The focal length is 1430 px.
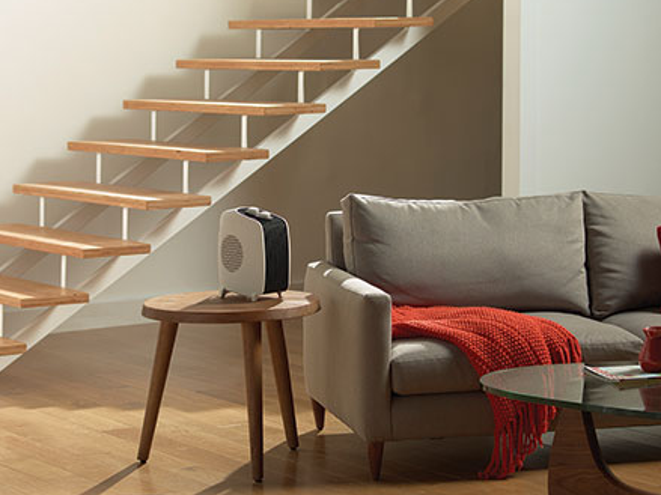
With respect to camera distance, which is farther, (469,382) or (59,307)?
(59,307)

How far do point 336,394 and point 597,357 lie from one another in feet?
2.61

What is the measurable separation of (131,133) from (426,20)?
1.57 meters

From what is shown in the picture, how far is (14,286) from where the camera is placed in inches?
227

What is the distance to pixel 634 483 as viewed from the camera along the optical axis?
13.3 ft

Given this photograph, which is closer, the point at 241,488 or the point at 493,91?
the point at 241,488

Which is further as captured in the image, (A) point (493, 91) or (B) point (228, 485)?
(A) point (493, 91)

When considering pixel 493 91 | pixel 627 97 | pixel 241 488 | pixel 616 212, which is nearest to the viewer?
pixel 241 488

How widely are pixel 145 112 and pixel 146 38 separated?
1.19 feet

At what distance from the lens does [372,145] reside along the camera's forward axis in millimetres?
7857

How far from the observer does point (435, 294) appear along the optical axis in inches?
181

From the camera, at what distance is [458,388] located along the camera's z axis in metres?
4.10

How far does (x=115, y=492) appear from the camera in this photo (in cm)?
397

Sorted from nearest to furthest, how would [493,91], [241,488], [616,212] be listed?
[241,488]
[616,212]
[493,91]

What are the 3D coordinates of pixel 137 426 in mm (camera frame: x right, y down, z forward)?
(-653, 607, 4813)

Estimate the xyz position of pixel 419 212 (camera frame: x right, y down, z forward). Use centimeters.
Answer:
(29, -11, 466)

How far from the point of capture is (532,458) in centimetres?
433

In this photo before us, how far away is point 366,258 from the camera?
458 centimetres

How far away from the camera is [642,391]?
11.3 feet

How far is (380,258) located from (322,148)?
320 cm

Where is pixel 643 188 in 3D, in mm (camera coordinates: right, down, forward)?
(1445, -271, 6609)

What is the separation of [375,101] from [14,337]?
2808mm

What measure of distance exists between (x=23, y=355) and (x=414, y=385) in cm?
265
